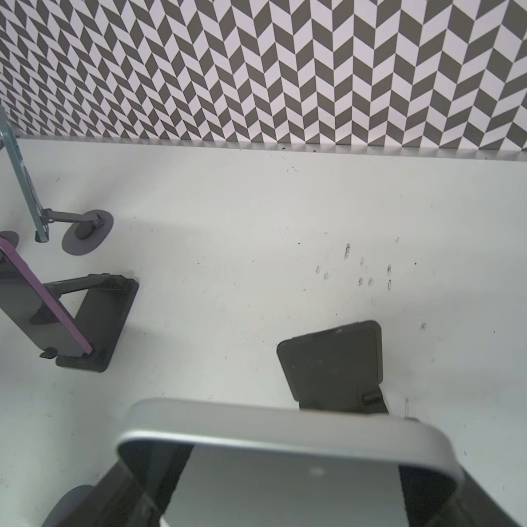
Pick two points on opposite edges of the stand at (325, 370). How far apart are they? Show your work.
Physical size ~ 6.5 cm
Edges: (284, 374), (382, 366)
Size in pixels = sqrt((382 - 284)**2 + (374 - 366)**2) = 98 px
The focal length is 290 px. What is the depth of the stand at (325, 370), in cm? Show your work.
Depth = focal length * physical size / size in pixels = 290 * 6.5 / 98 = 19.2 cm
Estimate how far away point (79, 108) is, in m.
0.586
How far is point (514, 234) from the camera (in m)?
0.323
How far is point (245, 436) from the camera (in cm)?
6.0
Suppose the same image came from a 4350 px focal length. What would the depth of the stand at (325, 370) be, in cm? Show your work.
Depth = focal length * physical size / size in pixels = 4350 * 6.5 / 98 = 288.5 cm
